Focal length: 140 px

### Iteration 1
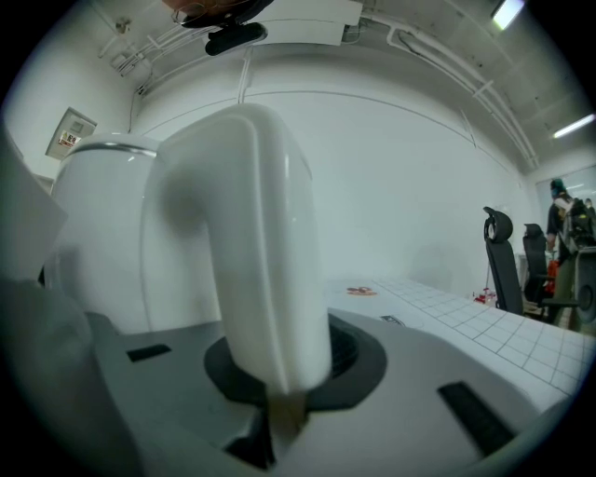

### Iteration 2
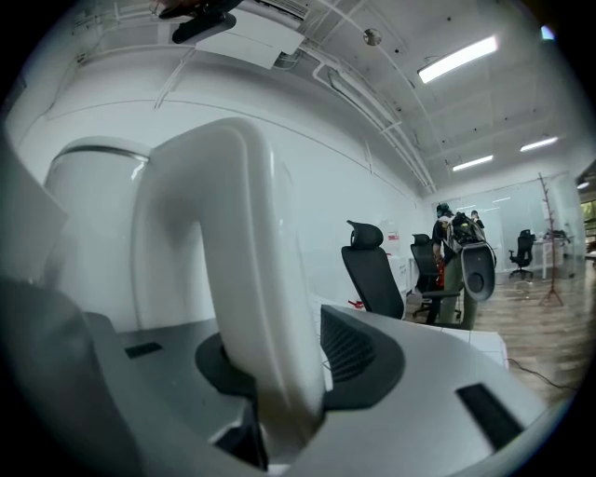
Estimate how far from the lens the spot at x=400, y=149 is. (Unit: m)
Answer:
roughly 1.907 metres
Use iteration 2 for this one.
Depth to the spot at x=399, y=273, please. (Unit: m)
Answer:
roughly 1.347 metres
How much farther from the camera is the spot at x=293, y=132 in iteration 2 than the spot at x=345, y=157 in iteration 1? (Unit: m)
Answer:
0.401 metres
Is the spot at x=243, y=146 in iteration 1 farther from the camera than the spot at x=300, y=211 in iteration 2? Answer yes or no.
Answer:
no
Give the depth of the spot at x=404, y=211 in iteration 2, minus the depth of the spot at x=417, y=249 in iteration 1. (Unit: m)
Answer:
1.752 metres
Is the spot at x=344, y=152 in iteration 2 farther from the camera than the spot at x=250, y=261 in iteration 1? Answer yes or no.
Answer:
yes
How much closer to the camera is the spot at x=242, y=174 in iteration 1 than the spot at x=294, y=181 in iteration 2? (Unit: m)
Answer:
1.012 metres
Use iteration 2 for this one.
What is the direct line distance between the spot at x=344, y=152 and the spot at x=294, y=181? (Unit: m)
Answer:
roughly 0.930 metres
